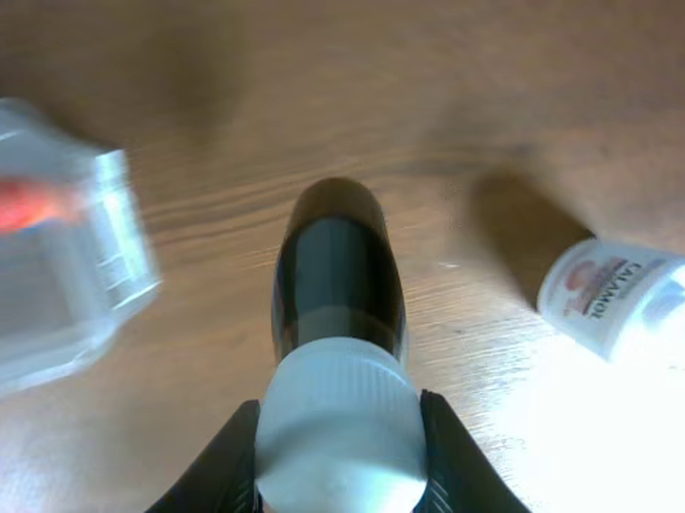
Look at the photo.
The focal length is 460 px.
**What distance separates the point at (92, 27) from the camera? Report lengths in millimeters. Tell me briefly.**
From the lens, the point at (92, 27) is about 294 millimeters away.

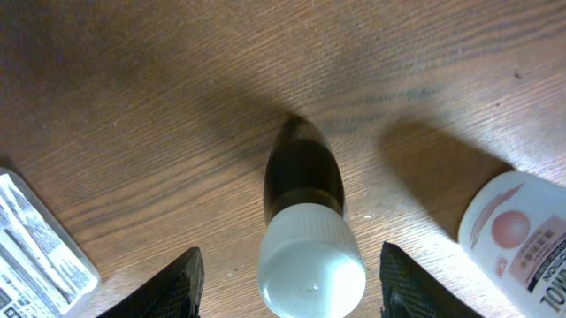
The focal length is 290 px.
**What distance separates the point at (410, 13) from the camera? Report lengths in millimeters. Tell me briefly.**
From the lens, the point at (410, 13) is about 157 millimeters away.

